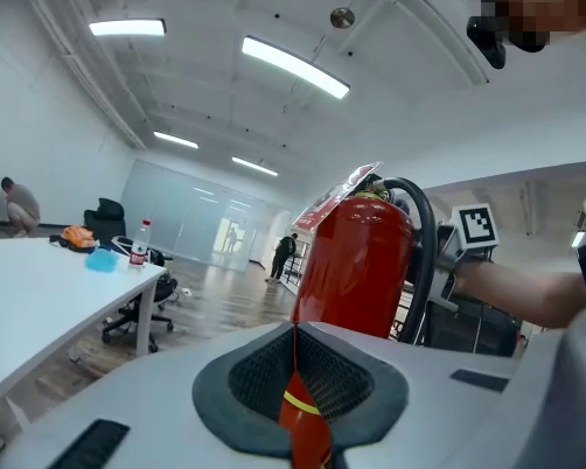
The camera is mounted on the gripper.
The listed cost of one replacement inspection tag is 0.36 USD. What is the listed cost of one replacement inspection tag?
The listed cost of one replacement inspection tag is 0.36 USD.
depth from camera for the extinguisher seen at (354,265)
Relative to the camera, the extinguisher seen at (354,265) sits at a depth of 0.6 feet.
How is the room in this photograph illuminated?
The room is brightly illuminated by long white light fixtures on the ceiling.
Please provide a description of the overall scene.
The scene is a spacious indoor room with white walls, a wood-look floor and a glass partition in the background. A red fire extinguisher with a black hose stands prominently in front of the gripper, while a white table to the left holds a bottle and several other items. Other people are visible farther back in the room.
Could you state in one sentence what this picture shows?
The picture shows a gripper's view of a red fire extinguisher in a bright office-like room with a white table, chairs and people in the background.
